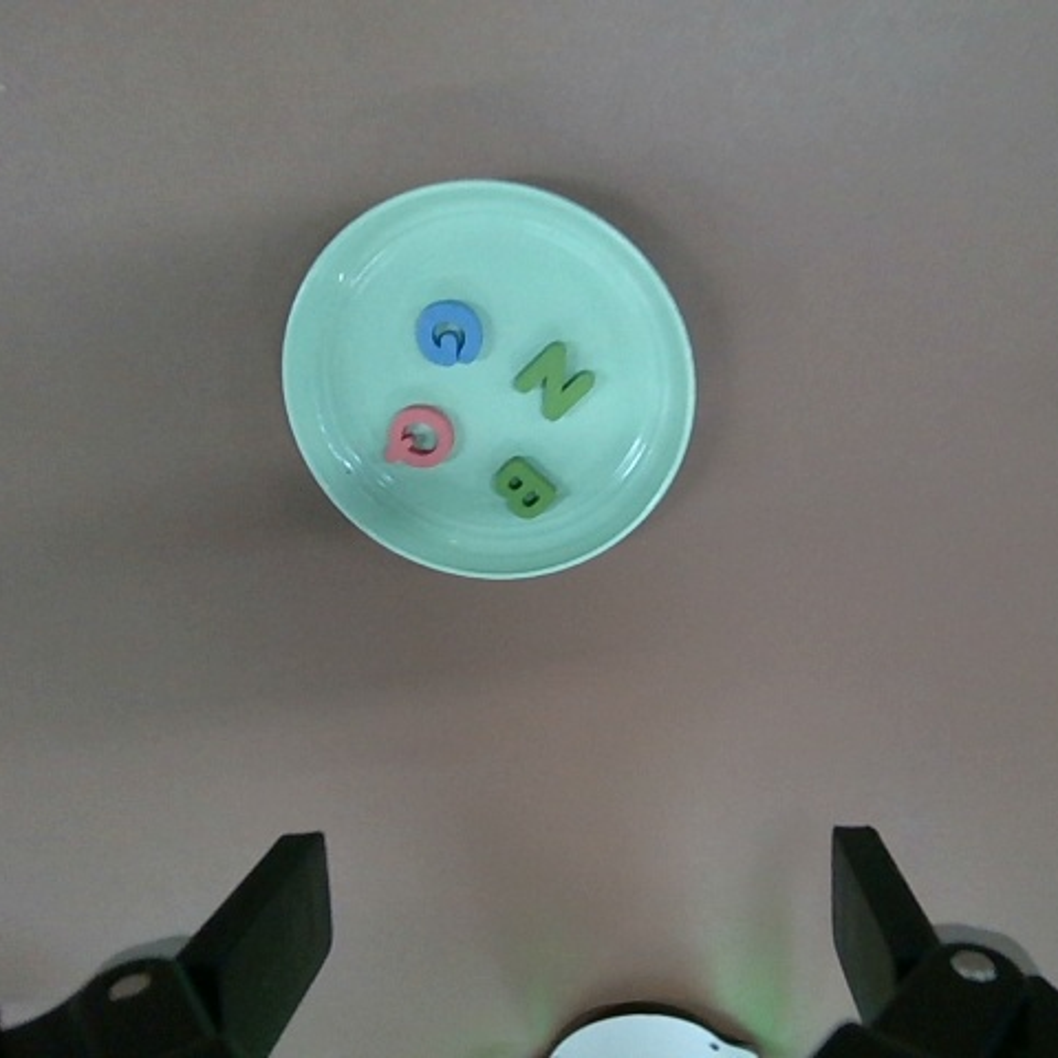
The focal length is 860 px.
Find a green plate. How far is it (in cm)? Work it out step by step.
Pixel: (571, 307)
Edge pixels: (342, 233), (635, 526)
Size in the image = √((635 − 342)² + (526 − 233)²) = 414 px
Actual size ≈ 19.5 cm
Depth = focal length × actual size ÷ size in the image = 860 × 19.5 ÷ 414 = 40.5 cm
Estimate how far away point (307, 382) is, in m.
0.411
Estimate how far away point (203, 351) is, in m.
0.422
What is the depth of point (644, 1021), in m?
0.631
